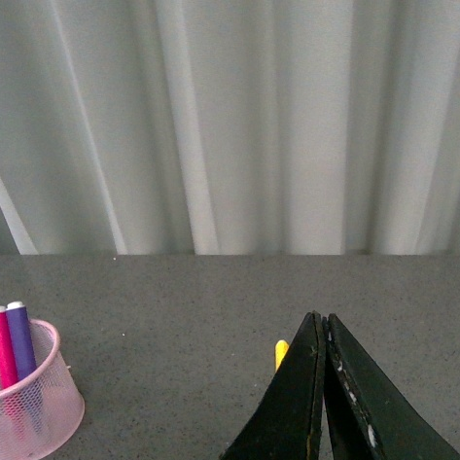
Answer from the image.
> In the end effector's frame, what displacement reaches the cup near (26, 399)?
Left: 21 cm, down: 19 cm, forward: 12 cm
